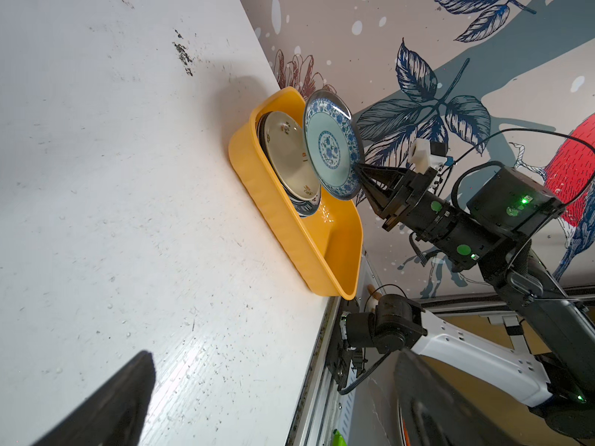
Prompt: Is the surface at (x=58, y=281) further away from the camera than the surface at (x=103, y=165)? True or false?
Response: false

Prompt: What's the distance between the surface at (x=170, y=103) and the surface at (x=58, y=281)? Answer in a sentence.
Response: The segment joining the surface at (x=170, y=103) and the surface at (x=58, y=281) has a length of 233 mm.

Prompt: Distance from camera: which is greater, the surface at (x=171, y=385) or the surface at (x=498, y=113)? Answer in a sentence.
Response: Between the surface at (x=498, y=113) and the surface at (x=171, y=385), the one that lies farther from the camera is the surface at (x=498, y=113).

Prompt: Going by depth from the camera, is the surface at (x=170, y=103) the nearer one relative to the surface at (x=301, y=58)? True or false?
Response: true

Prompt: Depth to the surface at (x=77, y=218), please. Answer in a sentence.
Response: Seen from the camera, the surface at (x=77, y=218) lies at a depth of 199 mm.

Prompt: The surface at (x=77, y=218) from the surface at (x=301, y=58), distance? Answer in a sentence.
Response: The distance from the surface at (x=77, y=218) to the surface at (x=301, y=58) is 601 mm.

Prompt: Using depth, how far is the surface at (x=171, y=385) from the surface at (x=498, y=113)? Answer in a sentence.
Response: The vector from the surface at (x=171, y=385) to the surface at (x=498, y=113) has a length of 706 mm.

